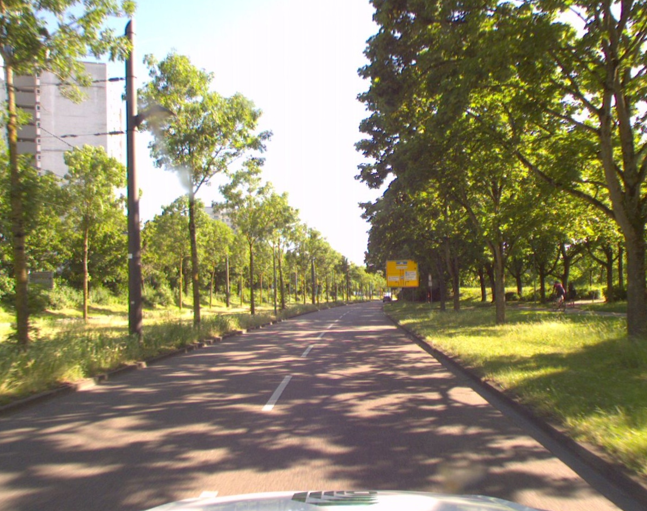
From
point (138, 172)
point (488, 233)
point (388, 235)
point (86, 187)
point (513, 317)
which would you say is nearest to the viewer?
point (138, 172)

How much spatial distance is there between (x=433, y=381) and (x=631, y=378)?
297 cm

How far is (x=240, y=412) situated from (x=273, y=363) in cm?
483

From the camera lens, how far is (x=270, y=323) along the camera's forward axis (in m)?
28.2

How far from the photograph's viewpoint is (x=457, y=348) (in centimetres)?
1203

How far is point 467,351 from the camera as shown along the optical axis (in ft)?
36.8

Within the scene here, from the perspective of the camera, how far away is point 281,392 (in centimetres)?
807

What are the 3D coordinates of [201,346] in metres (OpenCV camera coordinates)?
(-3.65, 2.72, 15.57)

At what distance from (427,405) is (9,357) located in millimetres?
6769

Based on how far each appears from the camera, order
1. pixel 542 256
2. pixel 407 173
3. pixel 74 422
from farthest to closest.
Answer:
pixel 542 256
pixel 407 173
pixel 74 422

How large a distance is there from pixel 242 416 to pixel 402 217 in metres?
23.2

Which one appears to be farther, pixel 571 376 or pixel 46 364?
pixel 46 364

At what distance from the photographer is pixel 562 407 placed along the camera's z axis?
5.83 m

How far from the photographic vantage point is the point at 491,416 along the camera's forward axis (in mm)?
6350

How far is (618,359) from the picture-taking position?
9.23 meters

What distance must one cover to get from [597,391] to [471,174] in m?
13.6

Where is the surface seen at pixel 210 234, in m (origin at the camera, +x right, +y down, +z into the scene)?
(-11.54, -2.04, 53.95)

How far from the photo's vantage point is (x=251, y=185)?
30500 mm

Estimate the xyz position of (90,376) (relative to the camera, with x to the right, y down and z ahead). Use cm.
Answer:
(-415, 214, 924)

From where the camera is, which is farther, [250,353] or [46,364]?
[250,353]

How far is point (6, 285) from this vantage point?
4091 centimetres

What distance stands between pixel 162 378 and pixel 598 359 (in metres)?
8.11

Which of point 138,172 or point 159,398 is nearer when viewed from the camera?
point 159,398
